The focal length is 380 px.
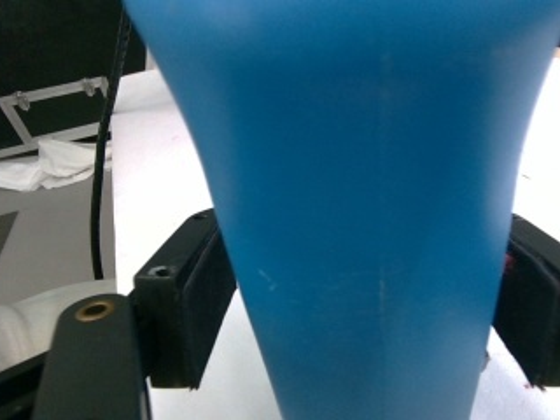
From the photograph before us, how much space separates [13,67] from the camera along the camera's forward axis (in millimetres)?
1635

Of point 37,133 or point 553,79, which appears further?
point 37,133

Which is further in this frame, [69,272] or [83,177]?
[83,177]

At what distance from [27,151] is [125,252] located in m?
1.919

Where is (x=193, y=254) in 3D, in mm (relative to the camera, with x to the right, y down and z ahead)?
(-17, 9, 79)

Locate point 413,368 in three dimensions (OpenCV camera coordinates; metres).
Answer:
(0.027, 0.032, 0.075)

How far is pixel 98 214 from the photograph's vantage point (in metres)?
0.524

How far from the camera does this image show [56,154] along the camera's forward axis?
1.787m

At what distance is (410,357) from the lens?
0.240 feet

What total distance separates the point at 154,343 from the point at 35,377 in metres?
0.018

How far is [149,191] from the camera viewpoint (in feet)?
1.050

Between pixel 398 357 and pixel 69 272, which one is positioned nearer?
pixel 398 357

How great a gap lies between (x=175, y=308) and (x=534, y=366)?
0.229 ft

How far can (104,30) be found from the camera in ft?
5.386

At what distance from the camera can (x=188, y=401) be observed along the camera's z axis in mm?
171

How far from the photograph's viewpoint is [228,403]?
0.167 m

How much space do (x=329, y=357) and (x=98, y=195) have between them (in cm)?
50.6

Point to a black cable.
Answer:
[98,175]
